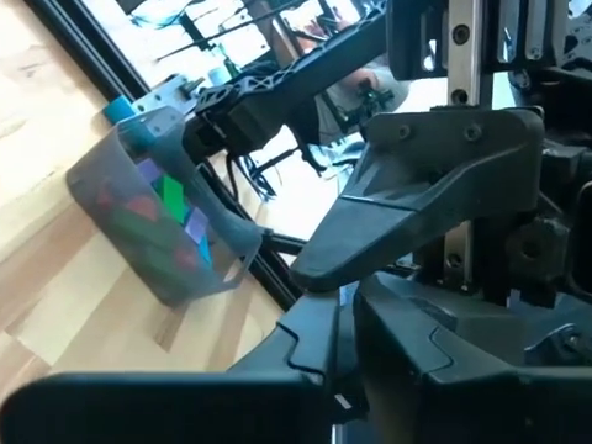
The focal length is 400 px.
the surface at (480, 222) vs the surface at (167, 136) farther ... The surface at (167, 136).
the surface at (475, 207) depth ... 4.8 inches.
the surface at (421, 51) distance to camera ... 6.0 inches.
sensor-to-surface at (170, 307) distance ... 17.2 inches.
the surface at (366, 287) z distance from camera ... 3.7 inches.
